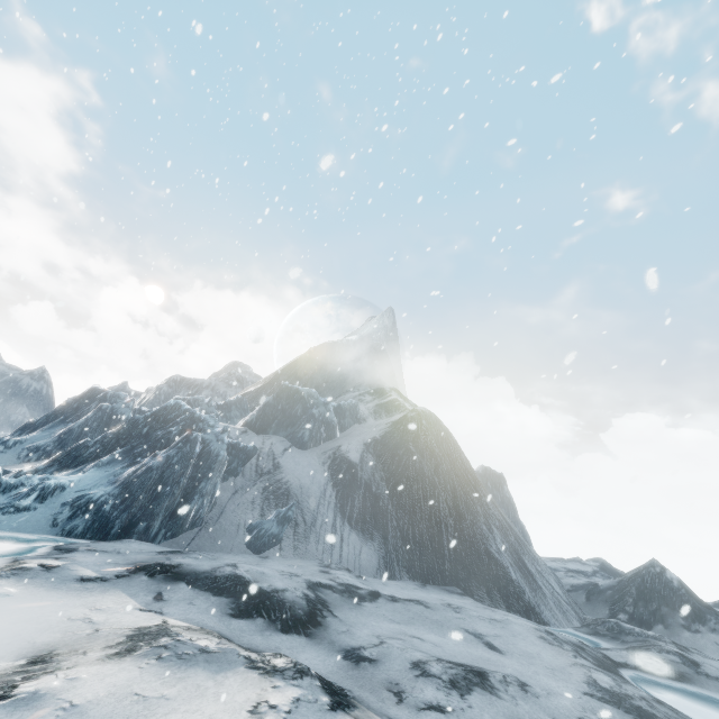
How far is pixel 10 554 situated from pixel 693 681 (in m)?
19.9

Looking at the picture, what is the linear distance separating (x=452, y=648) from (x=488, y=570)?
1011cm

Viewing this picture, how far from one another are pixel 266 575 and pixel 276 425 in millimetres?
14855

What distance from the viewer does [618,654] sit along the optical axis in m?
12.2

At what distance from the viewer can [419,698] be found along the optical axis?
5.29 meters

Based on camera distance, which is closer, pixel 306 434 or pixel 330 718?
pixel 330 718

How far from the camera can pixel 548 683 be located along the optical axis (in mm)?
7328

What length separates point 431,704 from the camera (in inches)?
204

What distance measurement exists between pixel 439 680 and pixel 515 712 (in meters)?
1.18

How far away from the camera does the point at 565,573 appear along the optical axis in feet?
105

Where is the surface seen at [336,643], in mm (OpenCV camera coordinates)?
(-447, 5508, 6980)

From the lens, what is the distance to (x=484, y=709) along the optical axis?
213 inches

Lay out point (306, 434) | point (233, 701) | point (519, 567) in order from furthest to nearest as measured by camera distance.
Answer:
point (306, 434) → point (519, 567) → point (233, 701)

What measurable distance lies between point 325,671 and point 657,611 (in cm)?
2492

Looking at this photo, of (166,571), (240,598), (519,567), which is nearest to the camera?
(240,598)

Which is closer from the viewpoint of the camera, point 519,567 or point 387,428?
point 519,567

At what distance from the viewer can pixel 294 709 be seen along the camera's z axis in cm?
372

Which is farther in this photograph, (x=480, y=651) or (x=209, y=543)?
(x=209, y=543)

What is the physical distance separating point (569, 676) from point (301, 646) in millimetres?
5973

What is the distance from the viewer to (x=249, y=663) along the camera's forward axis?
4.53 meters

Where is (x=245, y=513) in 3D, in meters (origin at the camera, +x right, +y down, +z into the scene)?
(-5.04, 6.83, 15.90)

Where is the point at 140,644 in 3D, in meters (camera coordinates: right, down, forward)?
(-2.88, 3.76, 4.74)

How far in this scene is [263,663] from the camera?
4625 millimetres
